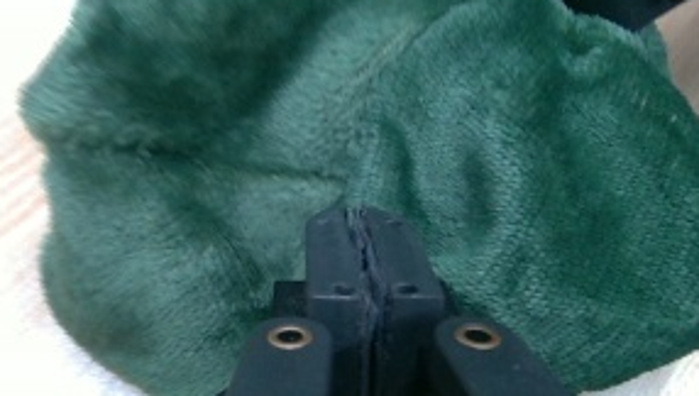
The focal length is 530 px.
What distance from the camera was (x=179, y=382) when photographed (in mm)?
93

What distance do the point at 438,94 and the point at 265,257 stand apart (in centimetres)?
5.5

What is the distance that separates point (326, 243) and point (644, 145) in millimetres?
74

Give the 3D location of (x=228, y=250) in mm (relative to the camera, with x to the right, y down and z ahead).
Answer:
(-21, 9, 90)

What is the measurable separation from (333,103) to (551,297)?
0.193 feet

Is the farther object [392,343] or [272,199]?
[272,199]

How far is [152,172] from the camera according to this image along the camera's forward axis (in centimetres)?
9.3

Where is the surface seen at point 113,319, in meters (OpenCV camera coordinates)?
(-0.042, 0.021, 0.089)

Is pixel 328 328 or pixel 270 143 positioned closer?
pixel 328 328

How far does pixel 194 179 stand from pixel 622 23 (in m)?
0.12

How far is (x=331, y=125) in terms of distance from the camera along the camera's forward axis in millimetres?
118

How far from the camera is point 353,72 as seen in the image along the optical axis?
12.0 cm

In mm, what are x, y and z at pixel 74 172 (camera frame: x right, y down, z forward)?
(-49, -5, 90)

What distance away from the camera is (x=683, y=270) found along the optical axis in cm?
10.1

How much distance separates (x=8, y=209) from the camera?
13.9cm

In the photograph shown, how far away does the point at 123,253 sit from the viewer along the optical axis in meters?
0.09

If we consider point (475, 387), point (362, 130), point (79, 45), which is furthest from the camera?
point (362, 130)

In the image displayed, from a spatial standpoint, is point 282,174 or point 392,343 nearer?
point 392,343

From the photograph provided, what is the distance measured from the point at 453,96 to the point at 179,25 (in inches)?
2.37

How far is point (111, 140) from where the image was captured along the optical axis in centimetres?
9.0

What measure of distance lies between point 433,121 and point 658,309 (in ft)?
0.18

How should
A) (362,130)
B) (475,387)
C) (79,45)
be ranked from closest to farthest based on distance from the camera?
(475,387) < (79,45) < (362,130)

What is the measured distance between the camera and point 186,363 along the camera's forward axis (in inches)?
3.58
